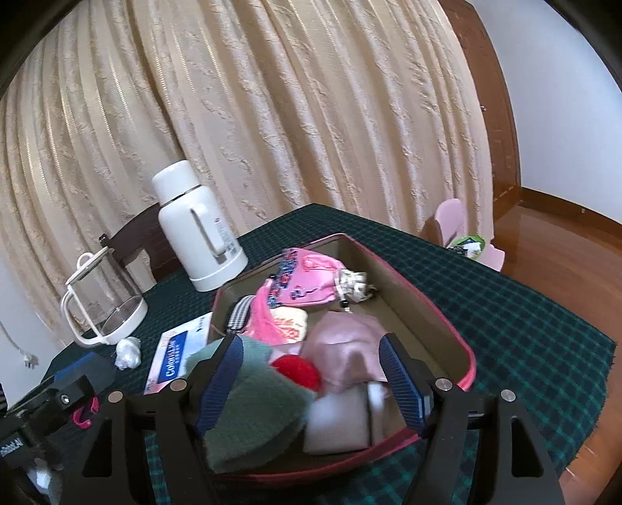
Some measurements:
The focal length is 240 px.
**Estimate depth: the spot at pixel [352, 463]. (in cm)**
Around 9.2 cm.

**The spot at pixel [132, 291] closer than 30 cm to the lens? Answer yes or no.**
No.

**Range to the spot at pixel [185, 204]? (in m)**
Around 0.353 m.

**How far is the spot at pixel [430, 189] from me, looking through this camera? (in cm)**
Around 94.7 cm.

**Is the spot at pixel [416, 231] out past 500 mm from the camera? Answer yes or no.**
Yes.

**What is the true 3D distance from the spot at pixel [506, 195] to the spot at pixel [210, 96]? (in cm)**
Around 222.3 cm.

